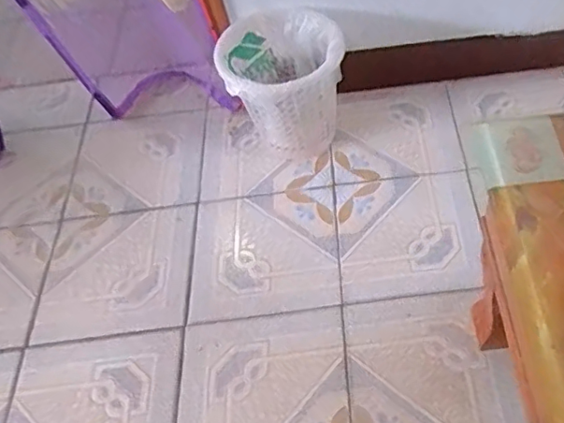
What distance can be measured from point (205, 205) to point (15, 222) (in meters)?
0.406

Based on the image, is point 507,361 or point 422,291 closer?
point 507,361

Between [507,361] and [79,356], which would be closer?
[507,361]

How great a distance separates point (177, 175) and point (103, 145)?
18.9 centimetres

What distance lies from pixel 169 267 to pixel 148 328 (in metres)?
0.131

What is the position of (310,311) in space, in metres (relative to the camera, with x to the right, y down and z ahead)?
(0.060, 0.192, 1.042)

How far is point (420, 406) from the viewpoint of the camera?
0.887 meters

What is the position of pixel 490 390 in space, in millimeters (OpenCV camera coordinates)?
(354, 304, 855)

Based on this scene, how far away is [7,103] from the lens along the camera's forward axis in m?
1.532

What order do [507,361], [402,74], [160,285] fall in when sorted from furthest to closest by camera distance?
[402,74] → [160,285] → [507,361]

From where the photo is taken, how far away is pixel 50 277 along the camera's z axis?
1187 mm

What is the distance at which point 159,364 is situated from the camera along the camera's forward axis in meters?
1.030

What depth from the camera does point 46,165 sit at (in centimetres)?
138.6

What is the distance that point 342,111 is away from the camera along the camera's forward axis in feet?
4.251

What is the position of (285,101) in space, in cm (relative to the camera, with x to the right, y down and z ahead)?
(1.7, -21.2, 109.7)

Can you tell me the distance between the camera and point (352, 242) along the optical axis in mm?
1117

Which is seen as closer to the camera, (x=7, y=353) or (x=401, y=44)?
(x=7, y=353)

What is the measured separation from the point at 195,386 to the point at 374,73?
78.7 cm

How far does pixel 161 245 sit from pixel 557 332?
34.38 inches

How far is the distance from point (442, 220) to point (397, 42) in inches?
16.83

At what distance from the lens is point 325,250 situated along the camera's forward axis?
43.83 inches

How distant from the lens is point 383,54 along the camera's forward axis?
1.243 metres

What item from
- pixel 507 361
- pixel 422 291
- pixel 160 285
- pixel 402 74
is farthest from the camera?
pixel 402 74
